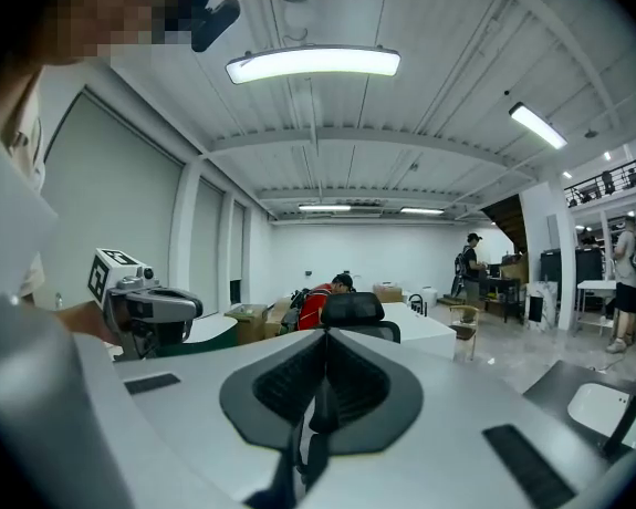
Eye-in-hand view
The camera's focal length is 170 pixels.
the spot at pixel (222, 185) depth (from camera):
2.67 m.
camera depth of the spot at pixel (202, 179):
2.34 m.
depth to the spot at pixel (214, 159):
2.08 m.
